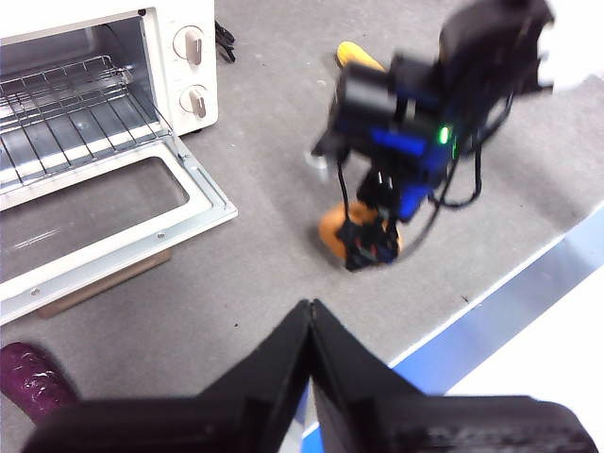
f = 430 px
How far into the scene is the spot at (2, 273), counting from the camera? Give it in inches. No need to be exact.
18
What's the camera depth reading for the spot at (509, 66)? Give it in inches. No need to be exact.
11
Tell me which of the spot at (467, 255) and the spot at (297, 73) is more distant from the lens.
spot at (297, 73)
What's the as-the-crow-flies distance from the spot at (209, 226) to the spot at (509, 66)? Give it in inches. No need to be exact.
13
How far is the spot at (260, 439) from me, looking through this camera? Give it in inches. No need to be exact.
3
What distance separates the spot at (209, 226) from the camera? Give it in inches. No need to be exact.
18
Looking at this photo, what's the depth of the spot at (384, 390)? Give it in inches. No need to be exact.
3
